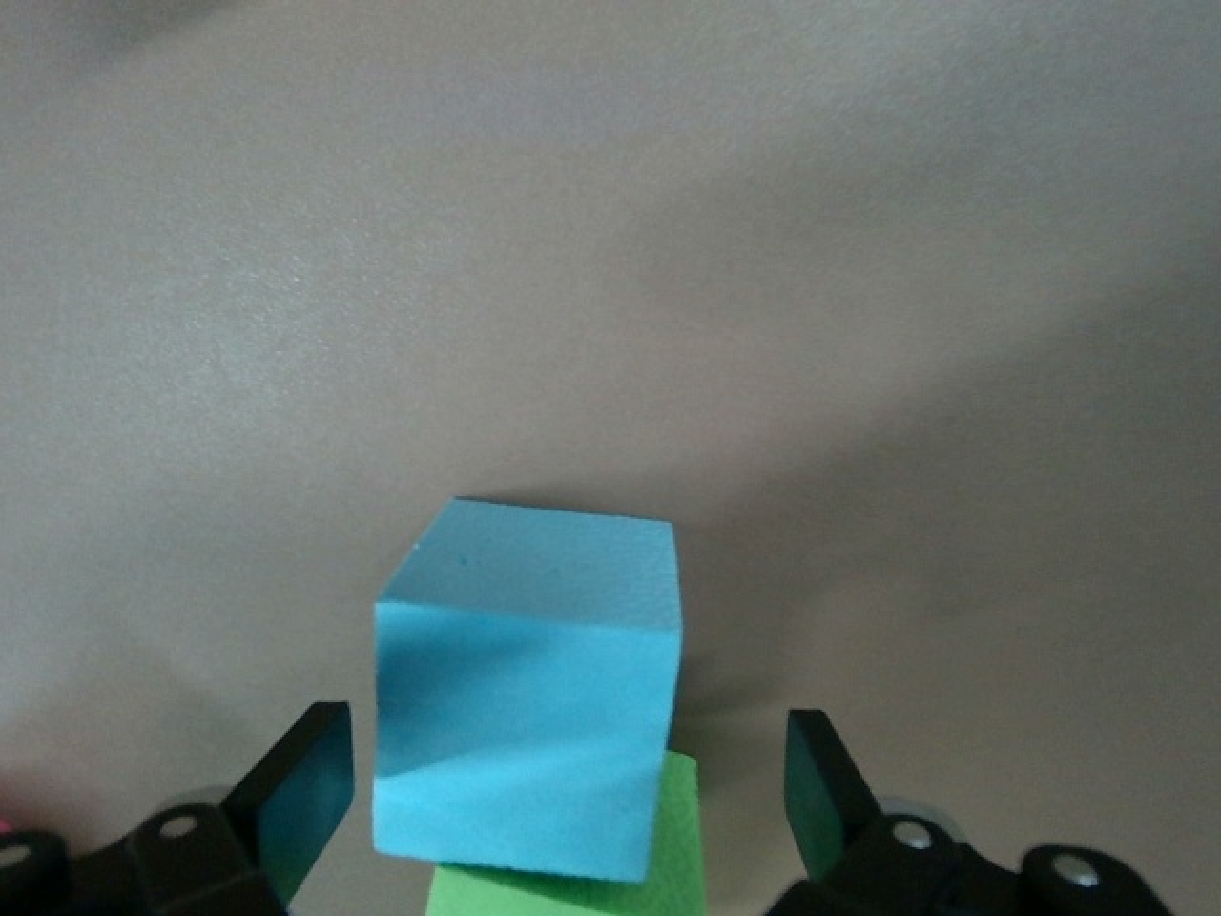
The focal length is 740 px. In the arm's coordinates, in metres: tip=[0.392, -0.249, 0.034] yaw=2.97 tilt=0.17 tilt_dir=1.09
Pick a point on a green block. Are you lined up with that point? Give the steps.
Green block: at (573, 888)
Spot straight below the gripper: (570, 745)
Gap right in the picture ≈ 0.001 m
Gap up in the picture ≈ -0.027 m
Picture right, in the arm's axes = (cos(yaw), sin(yaw)) = (cos(2.97), sin(2.97)) = (-0.985, 0.171)
Picture up, in the arm's axes = (-sin(yaw), cos(yaw)) = (-0.171, -0.985)
Move = gap right * picture right + gap up * picture up = 0.001 * (-0.985, 0.171) + (-0.027) * (-0.171, -0.985) = (0.004, 0.027) m
New position = tip + move = (0.392, -0.249) + (0.004, 0.027) = (0.396, -0.222) m
Length of the move = sqrt(0.004^2 + 0.027^2) = 0.027 m
Lined up (within 0.02 m)? 0.027 >= 0.02, so no
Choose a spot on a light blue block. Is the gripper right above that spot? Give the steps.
Light blue block: at (529, 687)
Spot straight below the gripper: (570, 745)
Gap right in the picture ≈ -0.005 m
Gap up in the picture ≈ 0.025 m
Picture right, in the arm's axes = (cos(yaw), sin(yaw)) = (cos(2.97), sin(2.97)) = (-0.985, 0.171)
Picture up, in the arm's axes = (-sin(yaw), cos(yaw)) = (-0.171, -0.985)
Move = gap right * picture right + gap up * picture up = -0.005 * (-0.985, 0.171) + 0.025 * (-0.171, -0.985) = (0.001, -0.025) m
New position = tip + move = (0.392, -0.249) + (0.001, -0.025) = (0.393, -0.274) m
Length of the move = sqrt(0.001^2 + (-0.025)^2) = 0.025 m
Lined up (within 0.02 m)? 0.025 >= 0.02, so no
